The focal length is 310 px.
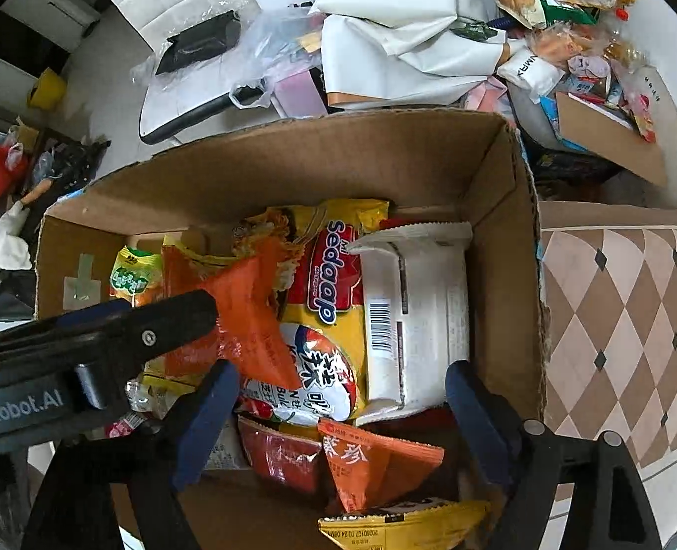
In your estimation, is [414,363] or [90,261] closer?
[414,363]

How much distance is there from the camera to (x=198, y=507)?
7.02 inches

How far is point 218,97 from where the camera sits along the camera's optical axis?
61.6cm

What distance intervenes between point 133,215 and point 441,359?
24.4cm

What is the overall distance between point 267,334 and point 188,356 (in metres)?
0.05

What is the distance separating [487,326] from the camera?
151mm

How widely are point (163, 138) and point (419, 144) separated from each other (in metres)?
0.83

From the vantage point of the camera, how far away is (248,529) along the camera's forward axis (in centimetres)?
16.2

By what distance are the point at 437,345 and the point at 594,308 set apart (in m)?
0.15

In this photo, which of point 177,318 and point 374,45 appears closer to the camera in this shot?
point 177,318

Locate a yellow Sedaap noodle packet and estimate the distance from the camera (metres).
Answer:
[328,302], 0.173 metres

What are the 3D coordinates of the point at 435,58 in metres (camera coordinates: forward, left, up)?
(0.502, -0.201, 0.454)

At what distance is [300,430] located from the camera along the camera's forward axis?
0.611ft

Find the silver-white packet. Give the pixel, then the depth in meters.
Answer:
(418, 321), 0.149 meters

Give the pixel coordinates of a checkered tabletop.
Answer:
[641, 332]

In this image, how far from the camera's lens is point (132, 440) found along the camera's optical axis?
62 millimetres

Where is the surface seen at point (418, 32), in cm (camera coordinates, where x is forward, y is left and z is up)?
(47.1, -16.2, 50.3)

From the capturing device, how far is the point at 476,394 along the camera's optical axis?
0.09m

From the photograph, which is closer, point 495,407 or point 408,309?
point 495,407

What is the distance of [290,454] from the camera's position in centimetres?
18.1
